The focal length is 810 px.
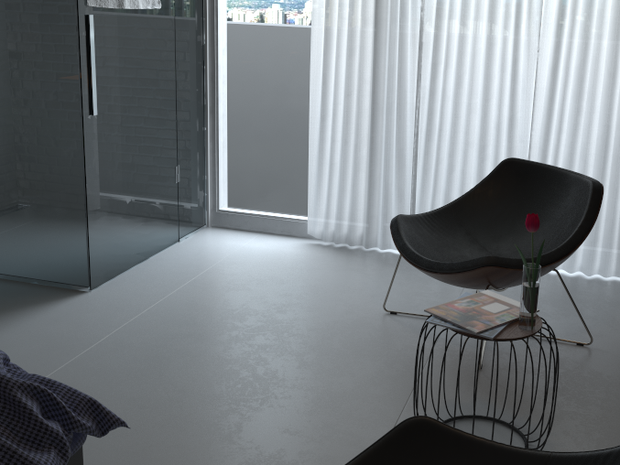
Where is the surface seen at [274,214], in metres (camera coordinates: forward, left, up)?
(4.85, 0.21, 0.11)

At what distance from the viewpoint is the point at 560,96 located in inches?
158

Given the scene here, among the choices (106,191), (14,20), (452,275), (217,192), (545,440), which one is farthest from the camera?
(217,192)

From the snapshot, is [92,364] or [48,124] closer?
[92,364]

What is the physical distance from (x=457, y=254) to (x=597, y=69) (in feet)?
4.06

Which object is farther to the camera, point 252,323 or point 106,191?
point 106,191

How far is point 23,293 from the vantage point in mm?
3874

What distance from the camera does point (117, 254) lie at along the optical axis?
4079 mm

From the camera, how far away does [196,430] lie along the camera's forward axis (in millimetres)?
2711

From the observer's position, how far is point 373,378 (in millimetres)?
3071

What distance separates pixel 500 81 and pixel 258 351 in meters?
1.90

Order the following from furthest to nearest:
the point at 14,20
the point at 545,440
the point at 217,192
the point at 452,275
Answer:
1. the point at 217,192
2. the point at 14,20
3. the point at 452,275
4. the point at 545,440

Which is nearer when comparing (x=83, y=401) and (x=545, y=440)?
(x=83, y=401)

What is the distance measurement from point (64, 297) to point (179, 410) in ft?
4.06

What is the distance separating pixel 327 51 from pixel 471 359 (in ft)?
6.32

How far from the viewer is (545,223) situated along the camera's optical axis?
3517mm

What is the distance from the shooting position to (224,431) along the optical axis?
8.87 feet

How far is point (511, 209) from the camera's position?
3668 millimetres

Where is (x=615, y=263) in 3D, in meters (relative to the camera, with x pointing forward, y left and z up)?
(4.15, -1.60, -0.16)

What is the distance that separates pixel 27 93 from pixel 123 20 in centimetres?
56

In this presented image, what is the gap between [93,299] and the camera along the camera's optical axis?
3.81 m

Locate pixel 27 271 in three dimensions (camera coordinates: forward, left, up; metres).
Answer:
(4.00, 1.34, -0.18)

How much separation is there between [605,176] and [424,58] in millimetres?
1121
